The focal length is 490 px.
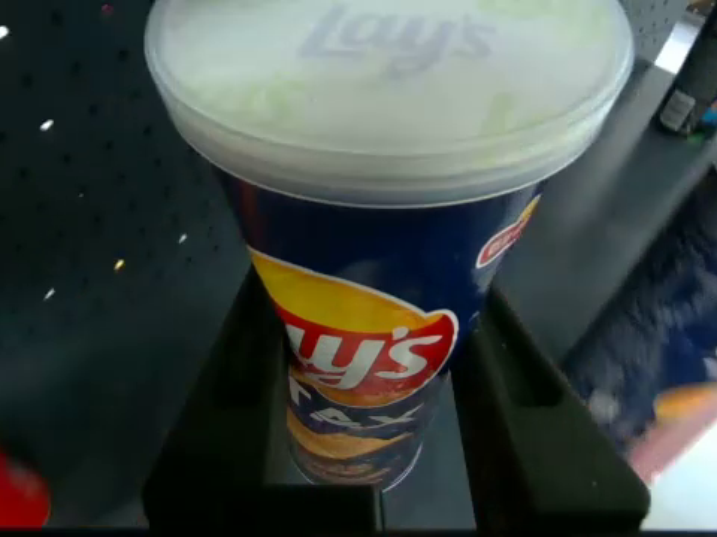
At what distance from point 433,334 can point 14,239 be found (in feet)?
1.063

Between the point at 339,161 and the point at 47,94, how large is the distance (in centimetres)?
28.6

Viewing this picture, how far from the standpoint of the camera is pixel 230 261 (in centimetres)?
40.9

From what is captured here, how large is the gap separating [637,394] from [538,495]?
0.741ft

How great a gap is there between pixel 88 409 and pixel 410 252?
0.329m

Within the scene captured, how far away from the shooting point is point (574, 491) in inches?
2.61

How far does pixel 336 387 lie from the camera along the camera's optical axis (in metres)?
0.097

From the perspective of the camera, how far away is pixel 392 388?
0.316ft

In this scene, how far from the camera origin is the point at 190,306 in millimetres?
375

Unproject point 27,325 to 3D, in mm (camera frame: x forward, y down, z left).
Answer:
(339, 42, 244)

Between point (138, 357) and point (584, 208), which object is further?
point (584, 208)

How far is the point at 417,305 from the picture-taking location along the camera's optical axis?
2.99 inches

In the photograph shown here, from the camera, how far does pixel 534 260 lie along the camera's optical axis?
417 mm

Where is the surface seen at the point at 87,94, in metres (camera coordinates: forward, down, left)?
(0.278, -0.103, 0.161)

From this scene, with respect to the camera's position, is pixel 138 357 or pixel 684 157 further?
pixel 684 157

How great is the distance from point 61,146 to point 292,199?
29.3cm

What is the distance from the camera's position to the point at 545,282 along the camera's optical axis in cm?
40.0

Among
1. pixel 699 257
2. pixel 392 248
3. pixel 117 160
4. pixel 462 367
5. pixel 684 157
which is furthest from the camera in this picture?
pixel 684 157

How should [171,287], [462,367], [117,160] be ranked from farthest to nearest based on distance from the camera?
[171,287]
[117,160]
[462,367]

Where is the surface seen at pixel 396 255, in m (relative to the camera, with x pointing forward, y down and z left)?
(0.066, -0.002, -0.005)

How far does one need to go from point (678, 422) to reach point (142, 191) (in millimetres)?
352

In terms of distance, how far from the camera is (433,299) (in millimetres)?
76

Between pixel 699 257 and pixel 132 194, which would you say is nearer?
pixel 699 257
